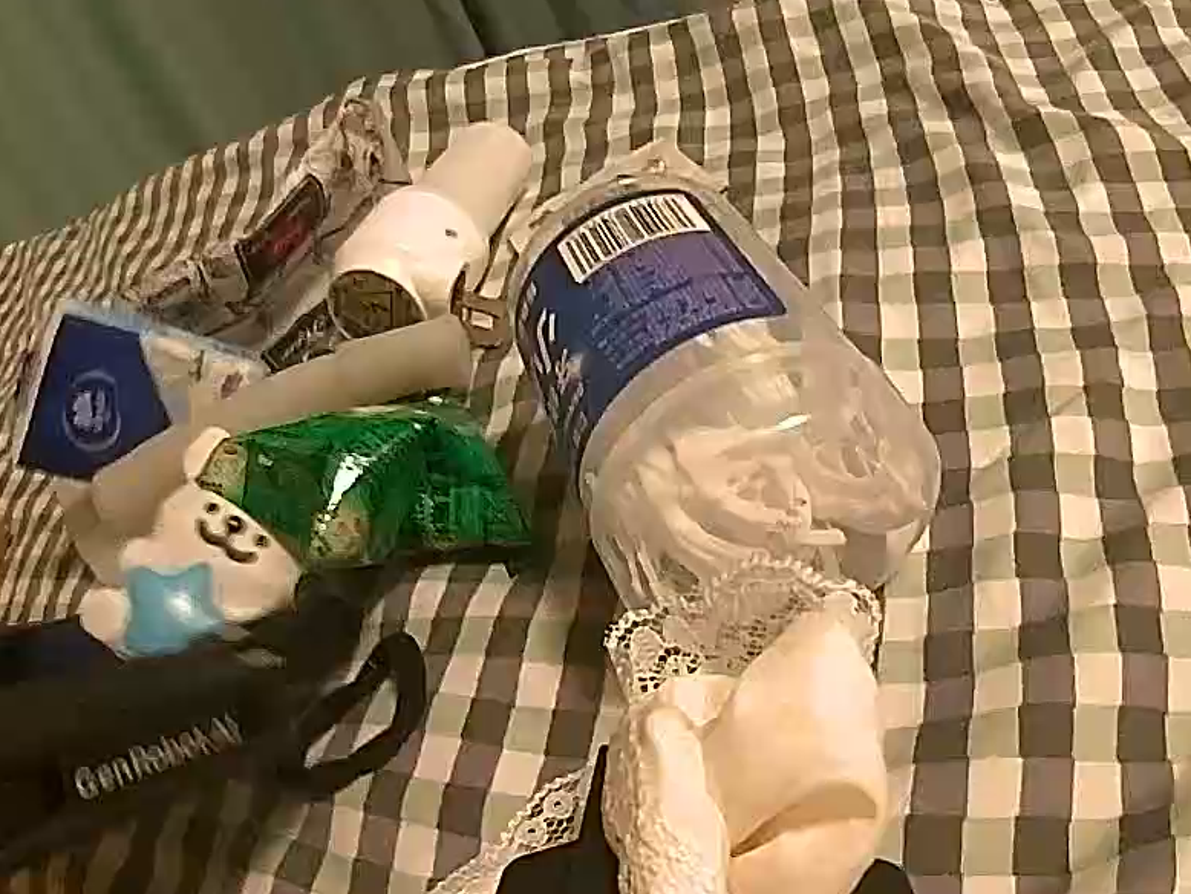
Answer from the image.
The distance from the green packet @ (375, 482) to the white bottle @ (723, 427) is 8.7 centimeters.
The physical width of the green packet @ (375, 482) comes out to 3.5 centimeters.
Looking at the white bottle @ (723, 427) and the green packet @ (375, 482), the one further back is the green packet.
